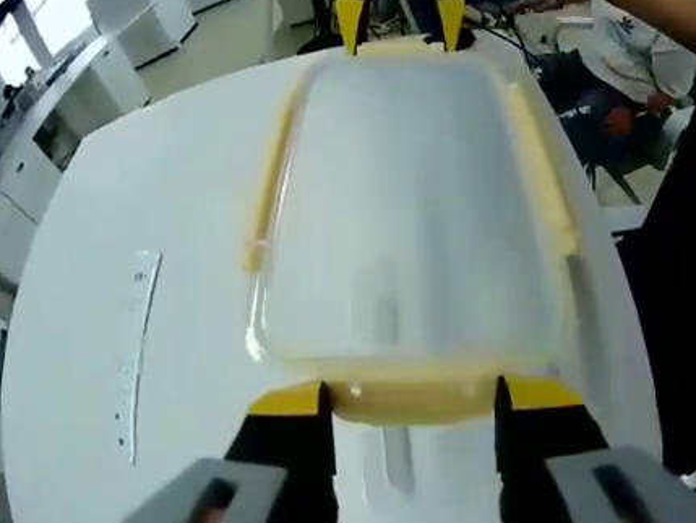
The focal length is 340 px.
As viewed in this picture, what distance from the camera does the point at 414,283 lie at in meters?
0.146

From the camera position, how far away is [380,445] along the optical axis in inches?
10.47

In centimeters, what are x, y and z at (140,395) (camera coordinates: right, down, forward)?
(-26.5, 17.1, 34.7)

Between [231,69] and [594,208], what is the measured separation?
2.654 metres

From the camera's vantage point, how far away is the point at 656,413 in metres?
0.194

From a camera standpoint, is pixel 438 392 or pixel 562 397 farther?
pixel 438 392

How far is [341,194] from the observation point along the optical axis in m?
0.169

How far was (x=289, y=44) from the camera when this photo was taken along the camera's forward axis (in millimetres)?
2207

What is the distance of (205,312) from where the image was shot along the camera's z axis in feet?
1.226

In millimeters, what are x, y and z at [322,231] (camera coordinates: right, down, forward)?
(-13, -14, 164)

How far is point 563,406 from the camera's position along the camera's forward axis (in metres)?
0.077

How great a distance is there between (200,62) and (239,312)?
3064 millimetres

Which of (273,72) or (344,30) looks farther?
(273,72)

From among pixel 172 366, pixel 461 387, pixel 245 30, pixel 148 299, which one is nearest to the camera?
pixel 461 387

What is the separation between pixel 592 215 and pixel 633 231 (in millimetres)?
263

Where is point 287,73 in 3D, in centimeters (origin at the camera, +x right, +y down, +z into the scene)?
(-12.7, -34.6, 57.3)

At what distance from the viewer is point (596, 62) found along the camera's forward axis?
61.9 cm

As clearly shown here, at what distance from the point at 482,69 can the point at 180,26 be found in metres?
4.351

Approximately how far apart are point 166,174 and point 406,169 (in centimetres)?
51.0

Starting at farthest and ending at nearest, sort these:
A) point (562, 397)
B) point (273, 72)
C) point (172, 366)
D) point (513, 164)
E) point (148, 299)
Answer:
point (273, 72)
point (148, 299)
point (172, 366)
point (513, 164)
point (562, 397)

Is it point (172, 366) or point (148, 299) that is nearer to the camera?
point (172, 366)

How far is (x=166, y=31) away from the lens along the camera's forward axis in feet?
9.105

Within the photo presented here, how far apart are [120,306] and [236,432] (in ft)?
0.868
